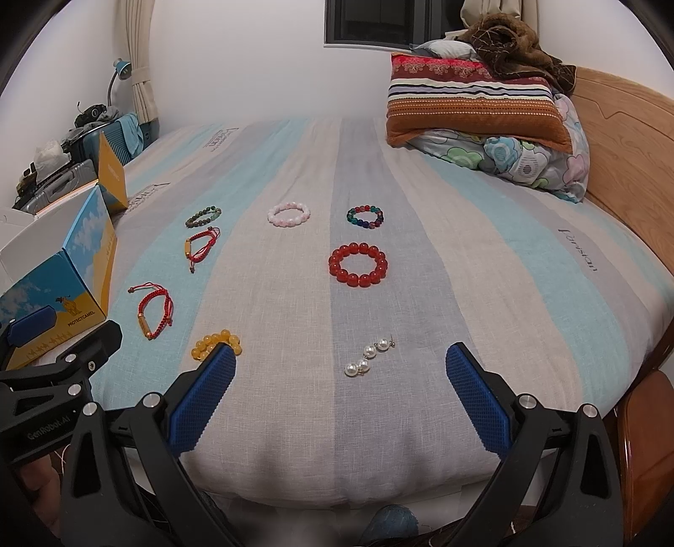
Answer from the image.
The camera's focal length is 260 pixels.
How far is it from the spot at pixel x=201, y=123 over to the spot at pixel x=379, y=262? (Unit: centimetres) ~136.6 cm
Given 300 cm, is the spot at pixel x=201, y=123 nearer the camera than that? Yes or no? yes
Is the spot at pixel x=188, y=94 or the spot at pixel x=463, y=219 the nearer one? the spot at pixel x=463, y=219
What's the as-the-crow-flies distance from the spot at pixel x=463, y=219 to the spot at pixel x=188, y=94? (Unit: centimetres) ~145.0 cm
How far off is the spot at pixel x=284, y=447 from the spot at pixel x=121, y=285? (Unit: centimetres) ~31.9 cm
